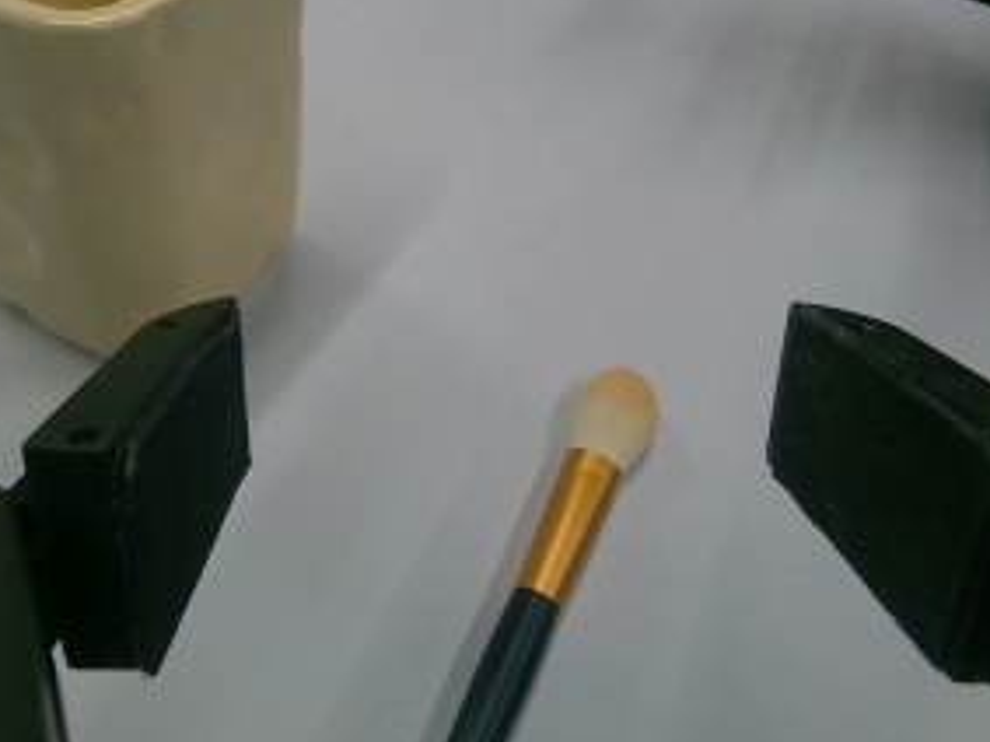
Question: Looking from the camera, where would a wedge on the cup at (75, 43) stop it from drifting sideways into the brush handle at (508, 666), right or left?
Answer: right

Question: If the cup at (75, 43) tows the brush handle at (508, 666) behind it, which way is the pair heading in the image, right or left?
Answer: left

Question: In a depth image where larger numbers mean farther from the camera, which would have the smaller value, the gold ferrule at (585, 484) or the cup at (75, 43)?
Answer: the cup

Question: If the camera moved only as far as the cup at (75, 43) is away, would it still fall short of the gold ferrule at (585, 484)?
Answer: yes

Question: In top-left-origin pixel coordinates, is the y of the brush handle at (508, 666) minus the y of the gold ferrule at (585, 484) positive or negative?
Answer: positive

